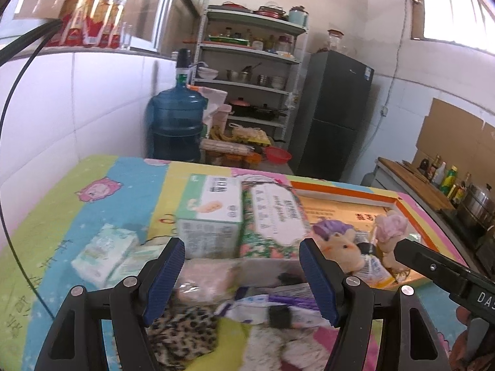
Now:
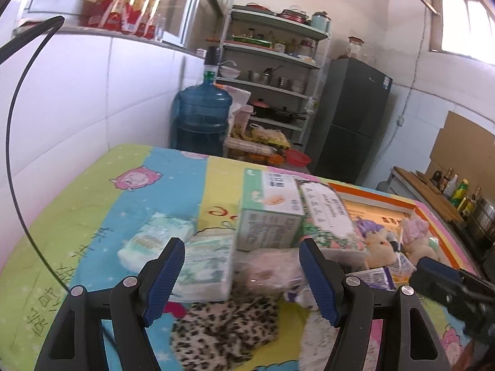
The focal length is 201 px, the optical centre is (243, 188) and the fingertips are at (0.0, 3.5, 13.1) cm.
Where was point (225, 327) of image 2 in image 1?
[155, 337]
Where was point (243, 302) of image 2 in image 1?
[178, 312]
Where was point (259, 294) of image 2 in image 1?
[190, 305]
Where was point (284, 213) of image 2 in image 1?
[219, 221]
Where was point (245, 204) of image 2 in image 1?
[179, 213]
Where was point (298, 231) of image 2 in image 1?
[238, 239]
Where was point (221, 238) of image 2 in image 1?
[157, 248]
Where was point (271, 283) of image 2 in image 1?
[197, 295]
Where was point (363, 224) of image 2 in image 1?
[327, 226]
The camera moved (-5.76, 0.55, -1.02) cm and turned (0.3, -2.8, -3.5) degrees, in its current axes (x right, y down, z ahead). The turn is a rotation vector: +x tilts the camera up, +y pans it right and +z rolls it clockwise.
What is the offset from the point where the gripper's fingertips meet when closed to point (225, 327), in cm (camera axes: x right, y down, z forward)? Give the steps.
In image 1: (155, 337)
Lens distortion: too large to triangulate
Estimated depth: about 12.9 cm
Right of the camera: about -1.4 cm
Down from the camera: about 10.9 cm
Offset = (right, down, depth) - fingertips = (-1.4, 10.9, 12.9) - (0.0, 3.5, 13.1) = (-1.4, 7.4, -0.2) cm
Between the fingers? no
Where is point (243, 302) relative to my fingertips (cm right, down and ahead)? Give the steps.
In image 1: (178, 312)
Lens distortion: too large to triangulate
Estimated depth: about 15.7 cm
Right of the camera: about 0.0 cm
Down from the camera: about 10.0 cm
Offset = (right, down, depth) - fingertips = (0.0, 10.0, 15.7) - (0.0, 3.5, 13.1) = (0.0, 6.5, 2.6) cm
Between the fingers? no
